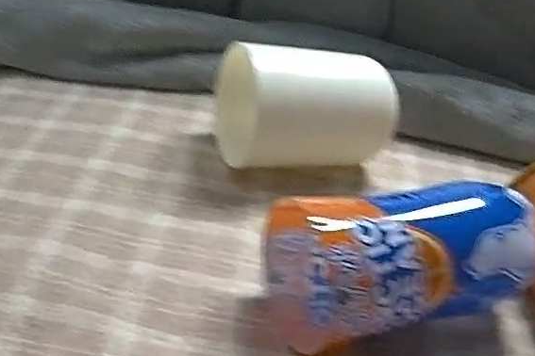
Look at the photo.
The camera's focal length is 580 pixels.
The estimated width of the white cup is 6.8 cm.
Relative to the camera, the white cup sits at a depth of 30.6 cm.
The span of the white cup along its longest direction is 11.1 cm.
